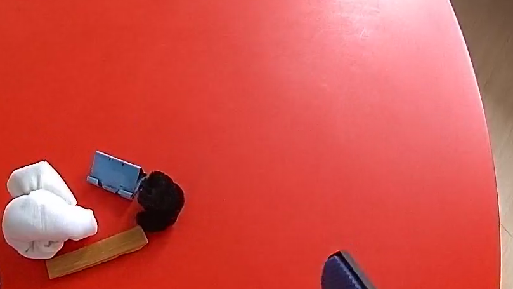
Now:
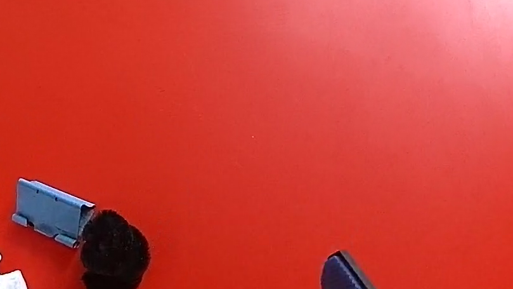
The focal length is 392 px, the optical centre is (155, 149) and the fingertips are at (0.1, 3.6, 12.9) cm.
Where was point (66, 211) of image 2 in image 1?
[127, 173]
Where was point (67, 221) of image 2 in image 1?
[127, 181]
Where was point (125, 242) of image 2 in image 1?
[169, 189]
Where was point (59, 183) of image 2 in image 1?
[123, 155]
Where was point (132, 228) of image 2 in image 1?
[174, 183]
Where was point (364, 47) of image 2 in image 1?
[345, 93]
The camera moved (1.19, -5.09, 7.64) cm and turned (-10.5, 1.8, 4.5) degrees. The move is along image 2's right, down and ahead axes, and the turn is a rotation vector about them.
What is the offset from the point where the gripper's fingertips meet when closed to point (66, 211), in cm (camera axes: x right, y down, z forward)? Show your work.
Match in image 1: (127, 173)
Lens distortion: small
Corrected for the turn = (127, 173) rotated by (10.5, -1.8, -4.5) degrees = (114, 104)
Shift in y = 104 - 211 = -107 px
Pixels from centre = 104 - 149 = -45 px
Depth = (focal length * move down - pixels from centre * move ahead) / shift = (392 * (-5.09) - (-45) * 7.64) / (-107) = (-1995.28 - (-343.8)) / (-107) = -1651.48 / (-107) = 15.4 cm
Right of the camera = (x - centre x) * depth / focal length = (66 - 155) * 15.4 / 392 = -3.5 cm
Down from the camera = (y - centre y) * depth / focal length = (211 - 149) * 15.4 / 392 = 2.4 cm
From the fingertips = (right, down, depth) - fingertips = (-3.5, 2.4, 15.4) - (0.1, 3.6, 12.9) = (-3.6, -1.2, 2.5) cm
Between the fingers? no
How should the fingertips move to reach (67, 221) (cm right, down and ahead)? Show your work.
Match in image 1: (127, 181)
Lens distortion: small
Corrected for the turn = (127, 181) rotated by (10.5, -1.8, -4.5) degrees = (114, 112)
Shift in y = 112 - 221 = -109 px
Pixels from centre = 112 - 149 = -37 px
Depth = (focal length * move down - pixels from centre * move ahead) / shift = (392 * (-5.09) - (-37) * 7.64) / (-109) = (-1995.28 - (-282.68)) / (-109) = -1712.6 / (-109) = 15.7 cm
Right of the camera ≈ -3.7 cm
Down from the camera ≈ 3.0 cm
From the fingertips = (right, down, depth) - fingertips = (-3.7, 3.0, 15.7) - (0.1, 3.6, 12.9) = (-3.8, -0.6, 2.8) cm
Between the fingers? no
